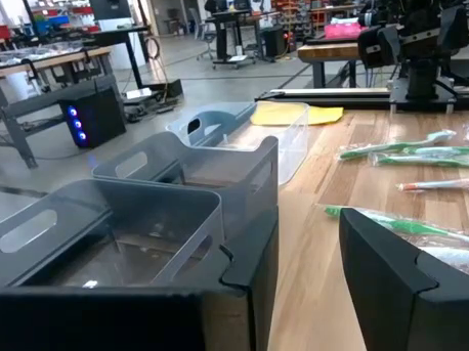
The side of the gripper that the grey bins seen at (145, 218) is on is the left.
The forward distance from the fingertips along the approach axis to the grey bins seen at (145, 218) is 9.6 inches.
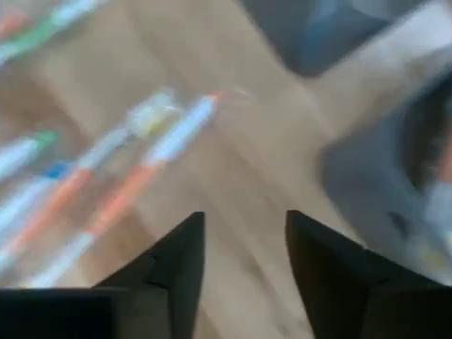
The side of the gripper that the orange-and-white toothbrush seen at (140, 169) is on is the left.
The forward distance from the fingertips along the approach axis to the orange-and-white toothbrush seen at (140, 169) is 3.0 inches.
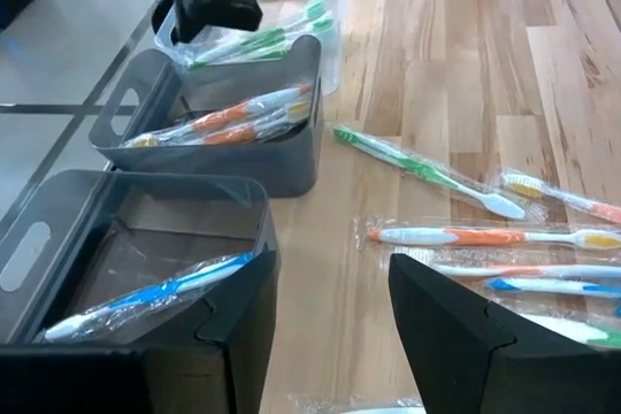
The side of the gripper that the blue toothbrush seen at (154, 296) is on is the left.
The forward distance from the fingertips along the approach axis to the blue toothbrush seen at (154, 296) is 6.4 inches.
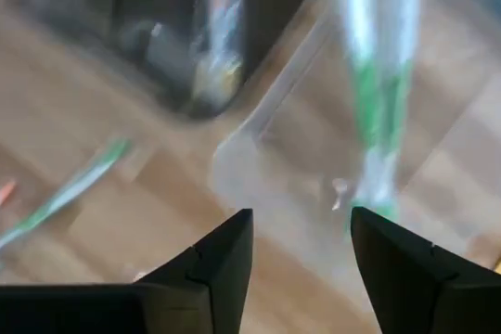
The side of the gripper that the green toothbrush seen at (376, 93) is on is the right.
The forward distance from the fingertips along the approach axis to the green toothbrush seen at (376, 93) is 5.3 inches.
